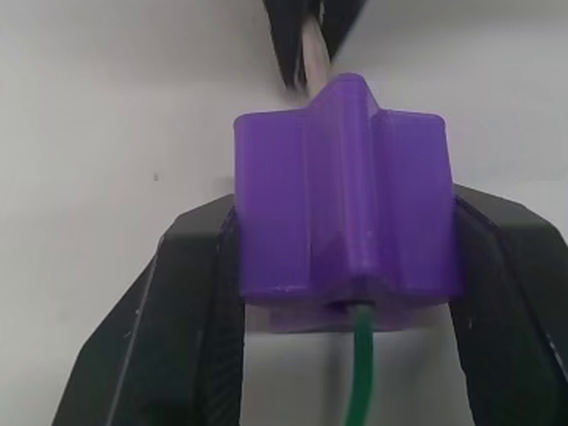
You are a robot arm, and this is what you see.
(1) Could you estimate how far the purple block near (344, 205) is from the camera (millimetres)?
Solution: approx. 78mm
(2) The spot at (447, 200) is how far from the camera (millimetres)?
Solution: approx. 86mm
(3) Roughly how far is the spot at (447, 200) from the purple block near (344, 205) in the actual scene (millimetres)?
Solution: approx. 17mm
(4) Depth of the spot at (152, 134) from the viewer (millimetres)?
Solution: approx. 115mm
